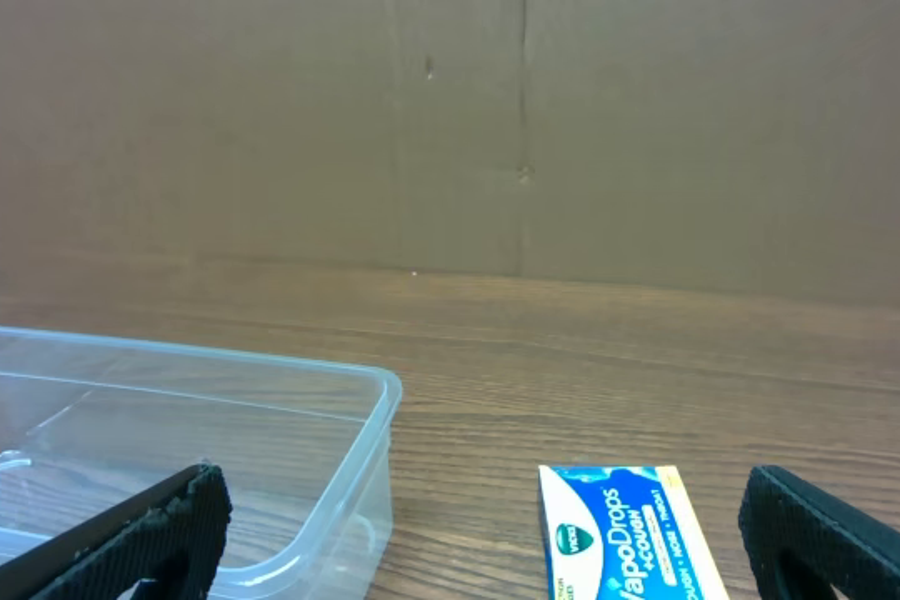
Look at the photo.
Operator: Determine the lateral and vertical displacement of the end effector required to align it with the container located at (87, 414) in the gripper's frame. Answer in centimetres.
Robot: The gripper should go 26.2 centimetres left and 14.9 centimetres down.
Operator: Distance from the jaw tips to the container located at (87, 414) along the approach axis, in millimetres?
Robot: 220 millimetres or so.
